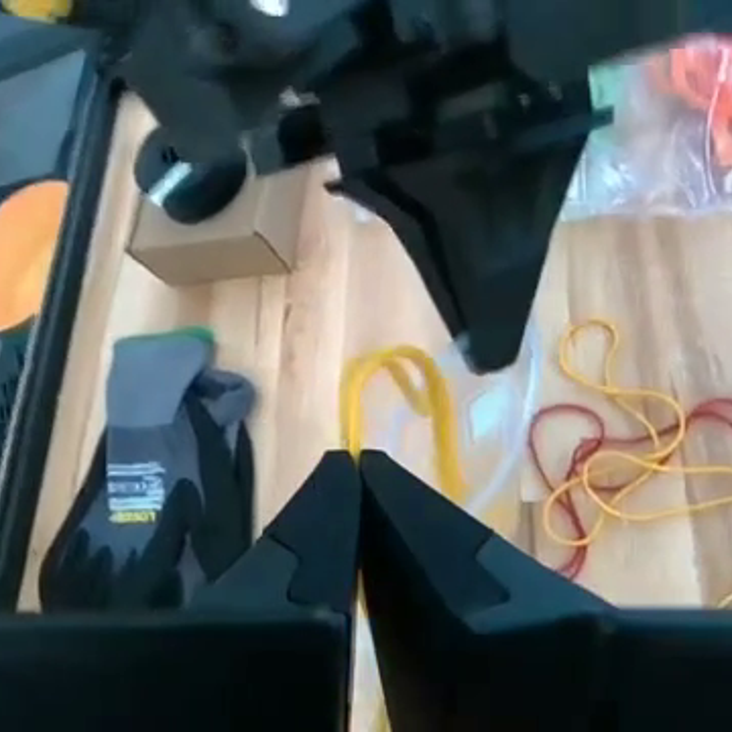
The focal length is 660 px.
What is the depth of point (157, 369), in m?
0.433
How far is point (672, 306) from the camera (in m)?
0.338
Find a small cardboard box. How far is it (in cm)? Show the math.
Location: (238, 245)
Edge pixels: (131, 239), (299, 219)
Apparent span = sqrt((299 - 131)^2 + (239 - 219)^2) = 169 px
Actual span: about 11.4 cm
Distance from the camera = focal length * actual span / apparent span = 660 * 11.4 / 169 = 44.5 cm
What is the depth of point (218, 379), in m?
0.423
